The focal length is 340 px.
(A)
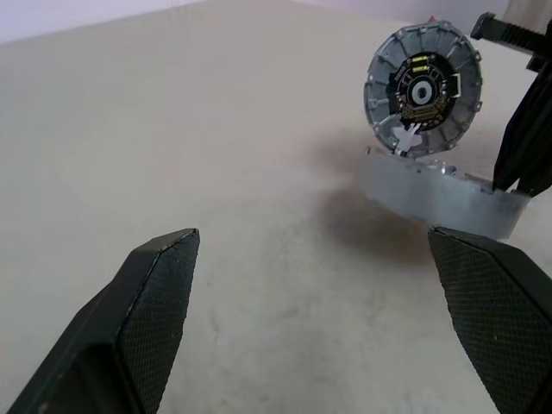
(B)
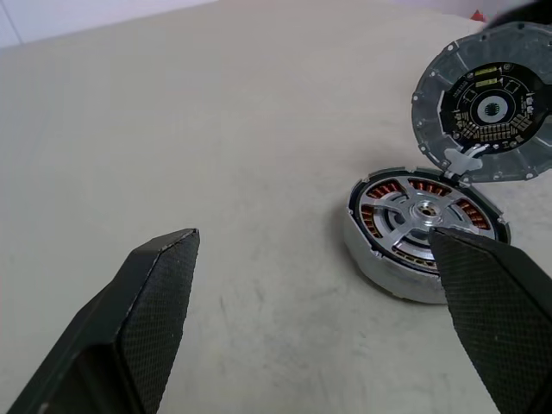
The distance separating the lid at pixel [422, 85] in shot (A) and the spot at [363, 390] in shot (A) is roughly 6.3 inches.
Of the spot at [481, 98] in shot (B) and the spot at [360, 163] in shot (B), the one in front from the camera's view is the spot at [481, 98] in shot (B).
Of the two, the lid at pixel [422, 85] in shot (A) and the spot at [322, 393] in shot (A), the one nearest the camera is the spot at [322, 393] in shot (A).
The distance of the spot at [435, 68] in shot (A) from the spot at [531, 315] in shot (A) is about 6.2 inches.
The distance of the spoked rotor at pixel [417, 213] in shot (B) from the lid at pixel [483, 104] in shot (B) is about 2.8 inches.
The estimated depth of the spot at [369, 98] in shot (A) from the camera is 7.8 inches.
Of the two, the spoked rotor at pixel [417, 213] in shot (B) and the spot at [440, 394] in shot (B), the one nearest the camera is the spot at [440, 394] in shot (B).
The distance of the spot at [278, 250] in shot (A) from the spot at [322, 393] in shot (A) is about 3.4 inches.
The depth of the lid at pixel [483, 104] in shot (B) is 7.5 inches.
